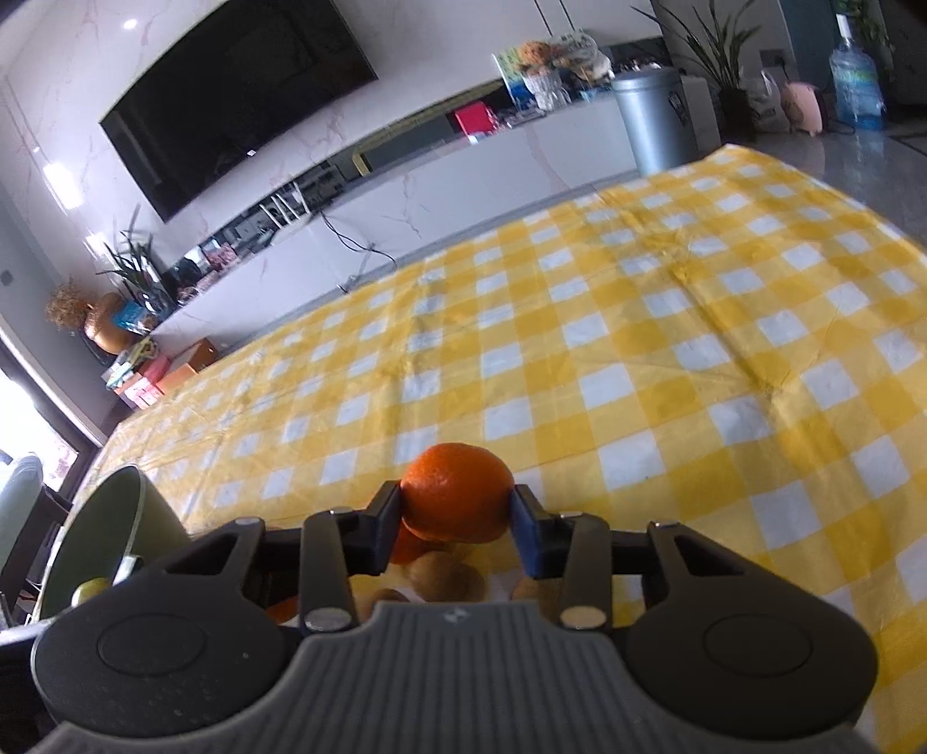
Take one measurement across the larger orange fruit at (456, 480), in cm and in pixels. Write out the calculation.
Real size ≈ 3.2 cm
Edge pixels: (453, 541), (459, 443)
Size in the image = √((459 - 453)² + (541 - 443)²) = 98 px
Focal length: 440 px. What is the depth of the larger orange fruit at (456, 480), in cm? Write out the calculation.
Distance from the camera = focal length × real size / size in the image = 440 × 3.2 / 98 = 14.4 cm
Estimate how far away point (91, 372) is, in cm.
205.9
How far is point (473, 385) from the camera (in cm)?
29.3
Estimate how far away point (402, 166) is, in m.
1.540
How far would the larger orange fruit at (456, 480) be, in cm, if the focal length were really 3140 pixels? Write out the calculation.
Distance from the camera = focal length × real size / size in the image = 3140 × 3.2 / 98 = 102.5 cm
